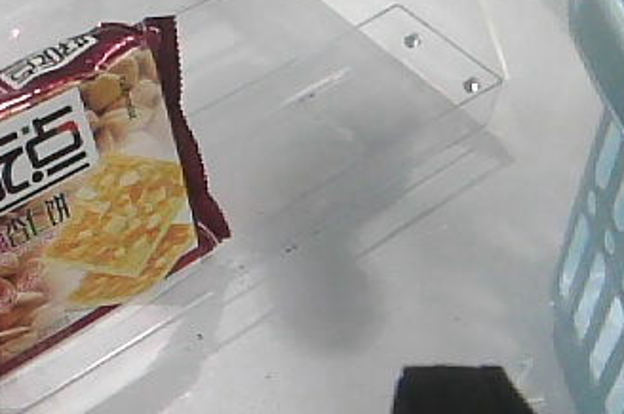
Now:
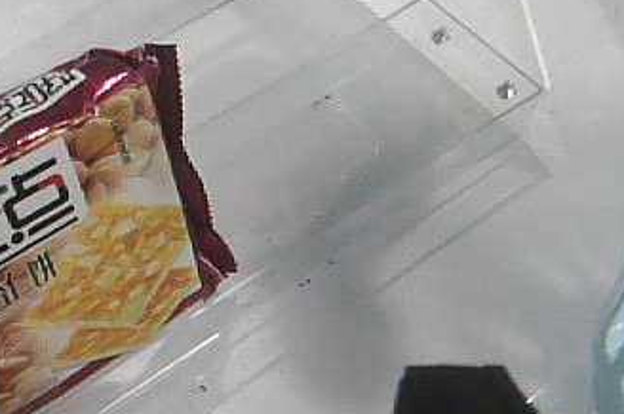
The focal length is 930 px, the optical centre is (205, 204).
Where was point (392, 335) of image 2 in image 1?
[372, 294]
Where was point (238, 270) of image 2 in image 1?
[232, 236]
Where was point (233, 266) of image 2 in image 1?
[226, 232]
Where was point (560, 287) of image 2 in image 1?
[522, 252]
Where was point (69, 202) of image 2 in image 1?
[82, 148]
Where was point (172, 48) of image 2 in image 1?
[171, 19]
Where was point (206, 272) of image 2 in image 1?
[202, 235]
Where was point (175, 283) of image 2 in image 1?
[175, 239]
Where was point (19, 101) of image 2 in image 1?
[40, 61]
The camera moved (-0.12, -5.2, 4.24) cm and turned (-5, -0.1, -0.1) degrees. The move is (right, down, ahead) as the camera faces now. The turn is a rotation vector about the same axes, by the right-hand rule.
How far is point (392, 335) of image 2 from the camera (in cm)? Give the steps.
Match in image 1: (372, 294)
Lens distortion: small
Without the rotation = (372, 294) rotated by (5, 0.1, 0.1) degrees = (373, 213)
Parallax in y = 213 − 335 = -122 px
Pixels from centre = 213 − 204 = 9 px
Depth = (focal length × move down − pixels from centre × move ahead) ÷ parallax = (930 × (-5.2) − 9 × 4.24) ÷ (-122) = (-4836 − 38.16) ÷ (-122) = -4874.16 ÷ (-122) = 40.0 cm
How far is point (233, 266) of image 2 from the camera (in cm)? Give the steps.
Match in image 1: (226, 232)
Lens distortion: small
Without the rotation = (226, 232) rotated by (5, 0.1, 0.1) degrees = (228, 151)
Parallax in y = 151 − 266 = -115 px
Pixels from centre = 151 − 204 = -53 px
Depth = (focal length × move down − pixels from centre × move ahead) ÷ parallax = (930 × (-5.2) − (-53) × 4.24) ÷ (-115) = (-4836 − (-224.72)) ÷ (-115) = -4611.28 ÷ (-115) = 40.1 cm
